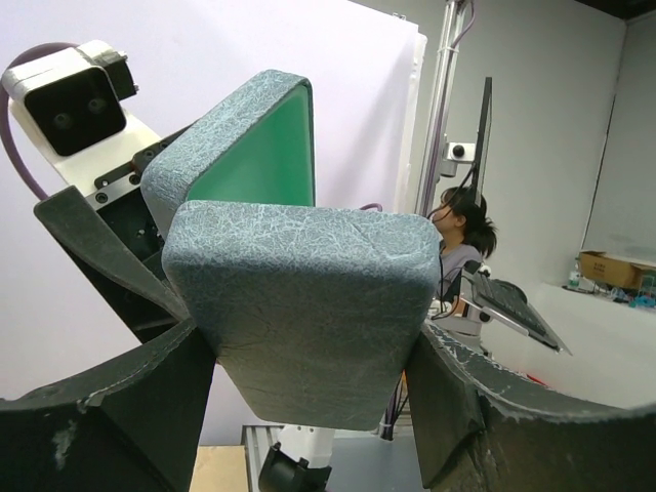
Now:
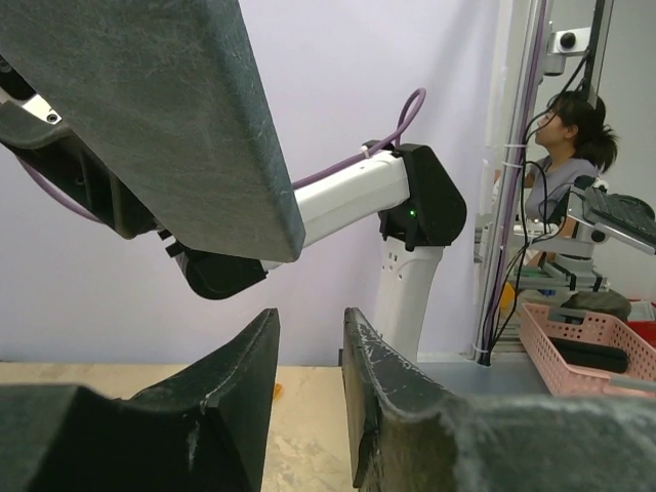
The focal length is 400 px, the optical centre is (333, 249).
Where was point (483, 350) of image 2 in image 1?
[386, 424]
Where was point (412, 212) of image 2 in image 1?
moved
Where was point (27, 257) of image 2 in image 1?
out of view
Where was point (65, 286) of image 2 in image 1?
out of view
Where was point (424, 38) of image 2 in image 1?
[342, 131]
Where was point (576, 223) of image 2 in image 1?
[467, 305]
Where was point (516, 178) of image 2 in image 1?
hidden
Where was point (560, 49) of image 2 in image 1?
[452, 157]
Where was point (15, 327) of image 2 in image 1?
out of view
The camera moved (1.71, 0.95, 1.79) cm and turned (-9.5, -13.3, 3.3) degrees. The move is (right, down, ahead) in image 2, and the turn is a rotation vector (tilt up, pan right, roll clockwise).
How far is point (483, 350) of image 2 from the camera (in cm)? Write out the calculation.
Match in image 1: (386, 424)
Lens distortion: small
With the camera's turn undone = (386, 424) rotated by (9.5, 13.3, -3.3) degrees = (488, 352)
Disparity in x = 488 − 483 = 5 px, too small to triangulate
Depth ≈ 82.4 cm
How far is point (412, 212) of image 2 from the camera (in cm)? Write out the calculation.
Match in image 1: it moved, so can't triangulate
Depth ≈ 44.2 cm
